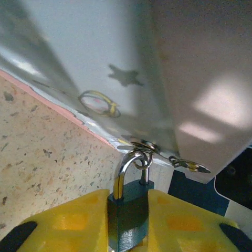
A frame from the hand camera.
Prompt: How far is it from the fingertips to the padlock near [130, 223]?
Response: 10 mm

